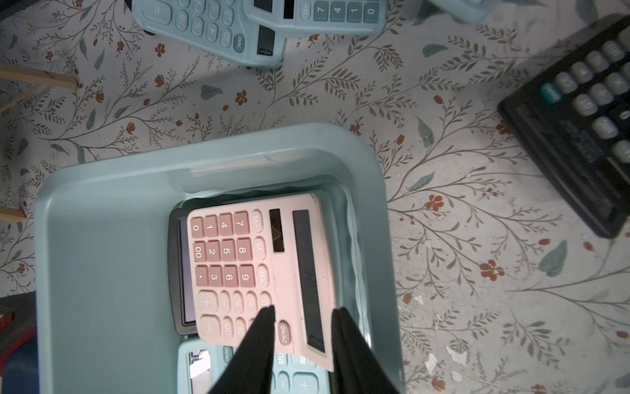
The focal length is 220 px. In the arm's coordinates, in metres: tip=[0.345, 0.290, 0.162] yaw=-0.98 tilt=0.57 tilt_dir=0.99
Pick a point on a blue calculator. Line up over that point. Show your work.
Blue calculator: pixel (298, 376)
Spot straight below the gripper: (328, 275)
Offset right in the image ≈ -0.033 m
Offset up in the image ≈ -0.098 m
Image right, in the arm's axes = (cos(yaw), sin(yaw)) = (cos(-0.98), sin(-0.98)) = (0.557, -0.830)
Image up, in the arm's axes = (-sin(yaw), cos(yaw)) = (0.830, 0.557)
Move = offset right * image right + offset up * image up = -0.033 * (0.557, -0.830) + (-0.098) * (0.830, 0.557) = (-0.100, -0.027) m
Goal = tip + move = (0.345, 0.290) + (-0.100, -0.027) = (0.245, 0.263) m
Distance to move = sqrt((-0.100)^2 + (-0.027)^2) = 0.104 m
Lined up already (within 0.02 m)? 0.104 >= 0.02, so no
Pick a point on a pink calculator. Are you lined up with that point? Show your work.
Pink calculator: pixel (257, 244)
Spot straight below the gripper: (328, 275)
Offset right in the image ≈ -0.063 m
Offset up in the image ≈ 0.015 m
Image right, in the arm's axes = (cos(yaw), sin(yaw)) = (cos(-0.98), sin(-0.98)) = (0.557, -0.830)
Image up, in the arm's axes = (-sin(yaw), cos(yaw)) = (0.830, 0.557)
Move = offset right * image right + offset up * image up = -0.063 * (0.557, -0.830) + 0.015 * (0.830, 0.557) = (-0.023, 0.061) m
Goal = tip + move = (0.345, 0.290) + (-0.023, 0.061) = (0.322, 0.351) m
Distance to move = sqrt((-0.023)^2 + 0.061^2) = 0.065 m
Lined up (within 0.02 m)? 0.065 >= 0.02, so no
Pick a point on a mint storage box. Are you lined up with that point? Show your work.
Mint storage box: pixel (108, 338)
Spot straight below the gripper: (328, 275)
Offset right in the image ≈ -0.161 m
Offset up in the image ≈ -0.048 m
Image right, in the arm's axes = (cos(yaw), sin(yaw)) = (cos(-0.98), sin(-0.98)) = (0.557, -0.830)
Image up, in the arm's axes = (-sin(yaw), cos(yaw)) = (0.830, 0.557)
Move = offset right * image right + offset up * image up = -0.161 * (0.557, -0.830) + (-0.048) * (0.830, 0.557) = (-0.130, 0.107) m
Goal = tip + move = (0.345, 0.290) + (-0.130, 0.107) = (0.215, 0.397) m
Distance to move = sqrt((-0.130)^2 + 0.107^2) = 0.168 m
Lined up (within 0.02 m)? 0.168 >= 0.02, so no
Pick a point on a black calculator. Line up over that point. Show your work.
Black calculator: pixel (567, 114)
Spot straight below the gripper: (328, 275)
Offset right in the image ≈ 0.185 m
Offset up in the image ≈ 0.117 m
Image right, in the arm's axes = (cos(yaw), sin(yaw)) = (cos(-0.98), sin(-0.98)) = (0.557, -0.830)
Image up, in the arm's axes = (-sin(yaw), cos(yaw)) = (0.830, 0.557)
Move = offset right * image right + offset up * image up = 0.185 * (0.557, -0.830) + 0.117 * (0.830, 0.557) = (0.200, -0.088) m
Goal = tip + move = (0.345, 0.290) + (0.200, -0.088) = (0.545, 0.202) m
Distance to move = sqrt(0.200^2 + (-0.088)^2) = 0.219 m
Lined up already (within 0.02 m)? 0.219 >= 0.02, so no
